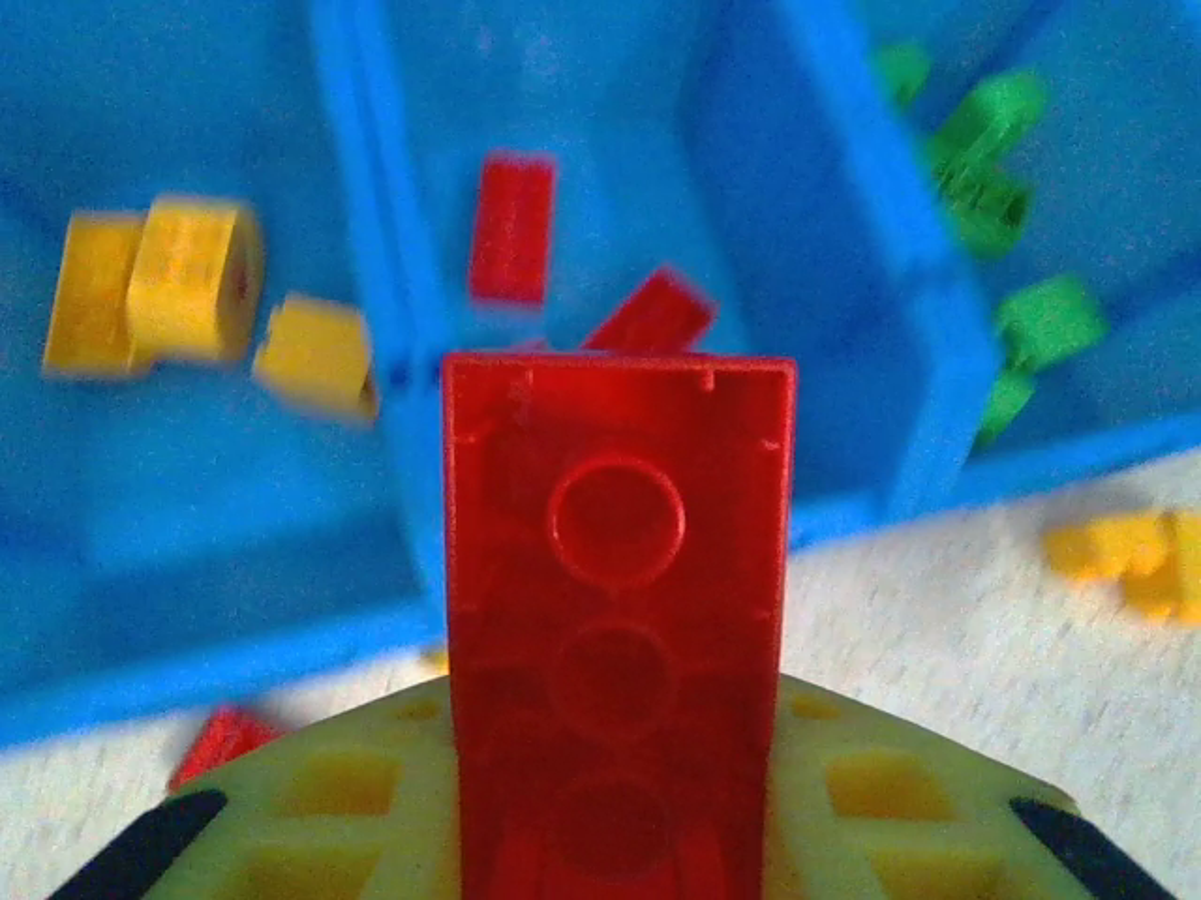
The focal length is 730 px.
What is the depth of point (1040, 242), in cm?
34.7
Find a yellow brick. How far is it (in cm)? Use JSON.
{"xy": [89, 345], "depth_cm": 27.4}
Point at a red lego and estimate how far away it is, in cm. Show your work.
Pixel: (620, 482)
Edge pixels: (449, 627), (779, 627)
Apparent span = 779 − 449 = 330 px
Actual span ≈ 2.9 cm
Depth = focal length × actual span / apparent span = 730 × 2.9 / 330 = 6.4 cm
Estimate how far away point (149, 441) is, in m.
0.287
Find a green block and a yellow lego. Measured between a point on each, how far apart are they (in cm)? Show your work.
Green block: at (1053, 319), depth ≈ 30.7 cm
Yellow lego: at (197, 267), depth ≈ 26.9 cm
Gap in the image plane ≈ 34.2 cm
Depth gap = 30.7 − 26.9 = 3.8 cm
Distance = √(gap in the image plane² + depth gap²) = √(34.2² + 3.8²) = 34.4 cm
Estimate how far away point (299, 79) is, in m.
0.280
